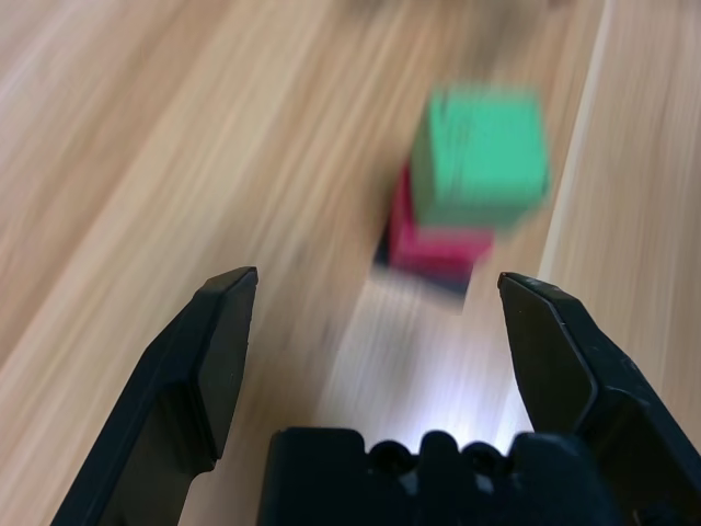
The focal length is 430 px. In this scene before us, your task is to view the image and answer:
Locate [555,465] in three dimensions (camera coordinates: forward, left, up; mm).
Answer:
(61, -29, -28)

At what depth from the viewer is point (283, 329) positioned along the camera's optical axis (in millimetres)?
193

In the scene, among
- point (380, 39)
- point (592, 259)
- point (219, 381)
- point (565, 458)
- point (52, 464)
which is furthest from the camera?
point (380, 39)

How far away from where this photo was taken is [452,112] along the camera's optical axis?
0.15m

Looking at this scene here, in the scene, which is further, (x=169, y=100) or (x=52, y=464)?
(x=169, y=100)

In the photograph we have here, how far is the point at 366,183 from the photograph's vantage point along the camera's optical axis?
0.22 meters

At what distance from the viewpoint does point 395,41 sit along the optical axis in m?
0.25

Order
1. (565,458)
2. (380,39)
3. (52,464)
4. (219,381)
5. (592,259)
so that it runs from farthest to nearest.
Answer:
1. (380,39)
2. (592,259)
3. (52,464)
4. (219,381)
5. (565,458)

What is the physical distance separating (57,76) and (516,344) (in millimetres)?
265

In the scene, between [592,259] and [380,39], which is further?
[380,39]

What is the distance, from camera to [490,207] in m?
0.15

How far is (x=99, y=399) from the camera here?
180 millimetres

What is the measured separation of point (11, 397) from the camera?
0.18m

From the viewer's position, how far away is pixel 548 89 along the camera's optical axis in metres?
0.24

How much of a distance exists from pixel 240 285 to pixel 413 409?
0.11 m

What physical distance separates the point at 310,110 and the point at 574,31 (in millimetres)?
169

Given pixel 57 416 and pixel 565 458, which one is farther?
pixel 57 416

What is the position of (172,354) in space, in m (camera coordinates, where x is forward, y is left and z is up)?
(0.081, 0.034, -0.017)

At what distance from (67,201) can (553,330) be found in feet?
0.72

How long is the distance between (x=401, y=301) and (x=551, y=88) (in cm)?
15.5

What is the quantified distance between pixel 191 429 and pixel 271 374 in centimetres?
10.6

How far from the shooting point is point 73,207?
0.21m

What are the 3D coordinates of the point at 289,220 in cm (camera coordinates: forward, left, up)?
(21.1, 3.0, 2.2)
